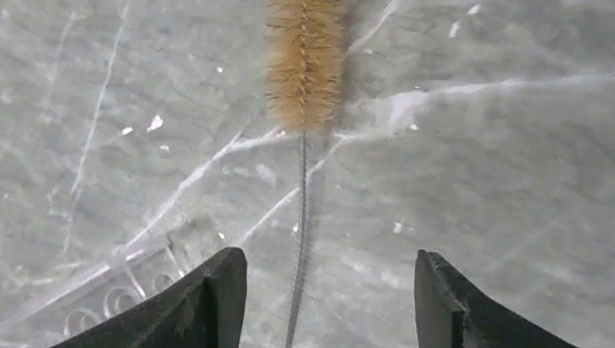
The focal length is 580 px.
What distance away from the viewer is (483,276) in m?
0.198

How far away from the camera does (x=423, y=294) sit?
0.121 m

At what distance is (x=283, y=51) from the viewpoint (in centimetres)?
19.2

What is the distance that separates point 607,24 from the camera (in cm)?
18.0

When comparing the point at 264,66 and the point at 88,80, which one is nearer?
the point at 264,66

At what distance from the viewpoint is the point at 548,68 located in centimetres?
18.6

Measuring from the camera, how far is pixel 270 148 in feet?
0.710

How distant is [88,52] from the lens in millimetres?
234

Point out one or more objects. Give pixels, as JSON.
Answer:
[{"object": "thin twisted wire stem", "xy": [299, 262]}, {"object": "clear rack", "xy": [110, 295]}]

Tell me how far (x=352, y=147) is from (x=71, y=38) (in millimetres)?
120

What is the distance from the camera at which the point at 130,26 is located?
0.747 ft

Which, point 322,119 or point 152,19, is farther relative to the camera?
point 152,19

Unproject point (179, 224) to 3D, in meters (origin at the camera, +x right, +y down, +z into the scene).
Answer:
(-0.049, 0.020, 0.230)

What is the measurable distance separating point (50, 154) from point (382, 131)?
0.137m

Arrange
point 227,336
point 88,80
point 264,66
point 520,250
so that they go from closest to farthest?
point 227,336
point 520,250
point 264,66
point 88,80

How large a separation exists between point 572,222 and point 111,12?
186mm

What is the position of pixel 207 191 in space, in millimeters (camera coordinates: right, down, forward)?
(-38, 7, 225)

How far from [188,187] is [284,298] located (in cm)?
5.6
